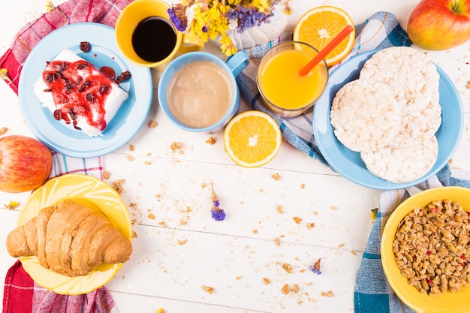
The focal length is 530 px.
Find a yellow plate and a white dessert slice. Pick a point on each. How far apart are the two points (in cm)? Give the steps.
Yellow plate: pixel (98, 203), depth ≈ 73.2 cm
White dessert slice: pixel (79, 93), depth ≈ 70.4 cm
Difference across the image ≈ 14.8 cm
Depth difference = 73.2 − 70.4 = 2.8 cm
Total distance = √(difference across the image² + depth difference²) = √(14.8² + 2.8²) = 15.1 cm
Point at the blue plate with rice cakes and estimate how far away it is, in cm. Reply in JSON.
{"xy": [354, 158], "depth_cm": 70.3}
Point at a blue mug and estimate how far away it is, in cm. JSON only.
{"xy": [201, 91], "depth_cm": 69.7}
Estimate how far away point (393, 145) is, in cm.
67.8
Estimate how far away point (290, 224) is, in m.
0.740
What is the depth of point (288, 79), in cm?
67.1
